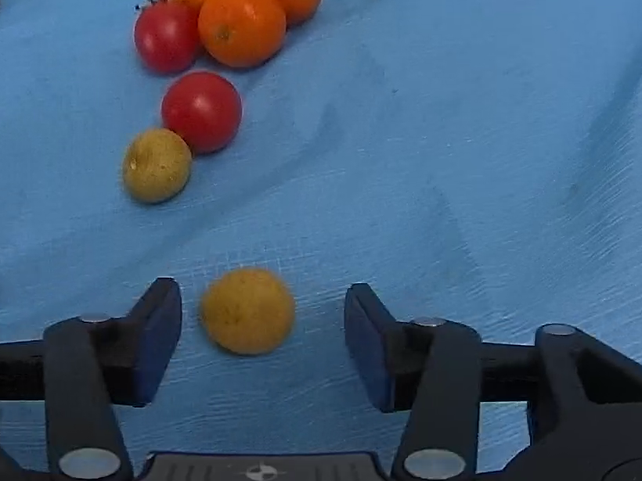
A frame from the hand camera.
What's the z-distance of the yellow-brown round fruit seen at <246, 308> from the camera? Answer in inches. Close to 6.1 inches.
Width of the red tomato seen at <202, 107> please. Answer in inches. Around 1.2 inches across.
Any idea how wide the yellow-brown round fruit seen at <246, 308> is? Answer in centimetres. It's about 2.6 centimetres across.
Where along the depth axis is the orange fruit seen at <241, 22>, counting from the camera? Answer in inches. It's 9.3 inches away.
